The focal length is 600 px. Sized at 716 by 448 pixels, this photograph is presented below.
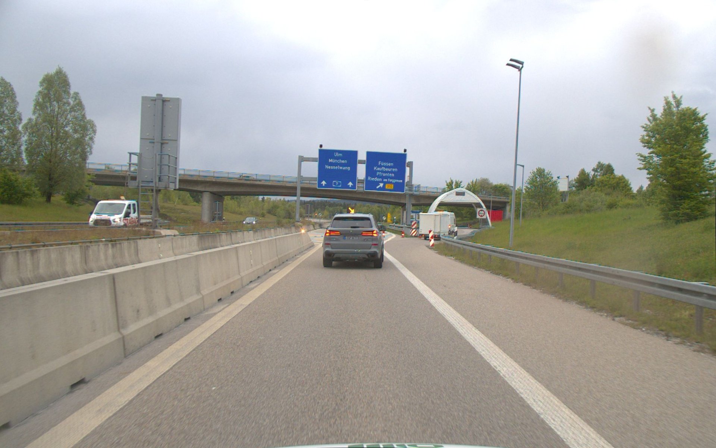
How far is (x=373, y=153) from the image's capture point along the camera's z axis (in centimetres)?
7948

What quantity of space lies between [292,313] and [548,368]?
4.76 m

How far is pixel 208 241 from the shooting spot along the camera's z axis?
26641mm

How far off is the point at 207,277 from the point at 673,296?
7.55 meters

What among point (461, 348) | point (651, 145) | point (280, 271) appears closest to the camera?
point (461, 348)

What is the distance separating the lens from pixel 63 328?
5.20 m

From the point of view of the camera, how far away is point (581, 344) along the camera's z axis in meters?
7.82

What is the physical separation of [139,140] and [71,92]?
2111 inches

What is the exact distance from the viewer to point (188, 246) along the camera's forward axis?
23371 millimetres

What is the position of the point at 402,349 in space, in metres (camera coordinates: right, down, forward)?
(0.47, 1.50, 7.34)

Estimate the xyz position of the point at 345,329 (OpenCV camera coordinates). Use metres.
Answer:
(-0.26, 1.48, 8.63)

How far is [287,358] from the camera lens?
265 inches

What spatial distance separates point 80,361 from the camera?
544 centimetres

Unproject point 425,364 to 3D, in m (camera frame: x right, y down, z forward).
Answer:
(0.67, 1.50, 6.57)

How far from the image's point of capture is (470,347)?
752 centimetres

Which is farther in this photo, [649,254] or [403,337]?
[649,254]

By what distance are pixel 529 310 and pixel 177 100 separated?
16275mm

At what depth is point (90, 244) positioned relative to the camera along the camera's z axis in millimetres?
15465

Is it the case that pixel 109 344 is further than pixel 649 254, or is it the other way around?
pixel 649 254

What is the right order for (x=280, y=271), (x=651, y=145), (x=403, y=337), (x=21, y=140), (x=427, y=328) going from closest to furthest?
(x=403, y=337), (x=427, y=328), (x=280, y=271), (x=651, y=145), (x=21, y=140)

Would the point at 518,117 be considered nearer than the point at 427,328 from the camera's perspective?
No

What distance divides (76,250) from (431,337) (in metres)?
9.64

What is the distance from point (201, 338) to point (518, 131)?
29818 millimetres
